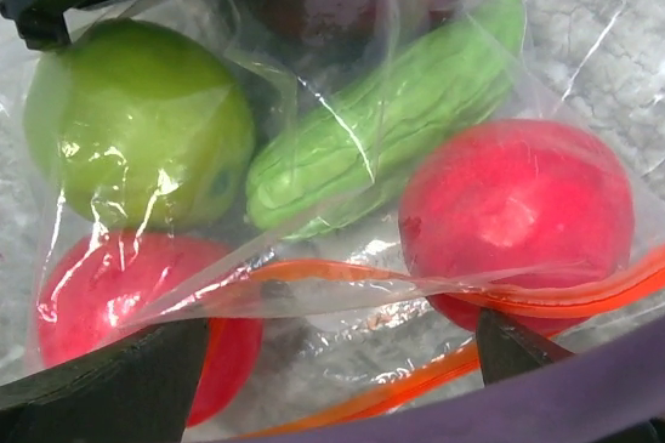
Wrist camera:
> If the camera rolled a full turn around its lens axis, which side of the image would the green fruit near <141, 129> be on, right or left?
left
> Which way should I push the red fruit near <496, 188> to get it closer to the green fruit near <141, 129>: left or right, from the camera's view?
left
